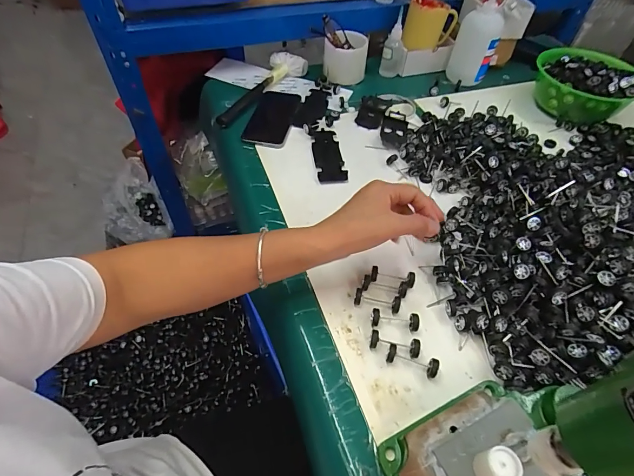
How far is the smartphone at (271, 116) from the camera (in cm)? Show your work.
Edges: (282, 93), (260, 145)
Actual span parallel to the image plane ≈ 10.3 cm
Span in pixels = √((282 - 260)² + (145 - 93)²) = 56 px
Focal length ≈ 360 px
Depth = focal length · actual span / span in pixels = 360 · 10.3 / 56 = 66.2 cm
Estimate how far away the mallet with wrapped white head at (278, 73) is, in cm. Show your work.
Edges: (216, 121), (306, 60)
Actual span parallel to the image plane ≈ 21.5 cm
Span in pixels = √((306 - 216)² + (121 - 60)²) = 109 px
Depth = focal length · actual span / span in pixels = 360 · 21.5 / 109 = 71.0 cm
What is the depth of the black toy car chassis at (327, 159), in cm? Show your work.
Edges: (323, 129), (334, 183)
Actual span parallel to the image plane ≈ 9.1 cm
Span in pixels = √((334 - 323)² + (183 - 129)²) = 55 px
Depth = focal length · actual span / span in pixels = 360 · 9.1 / 55 = 59.6 cm
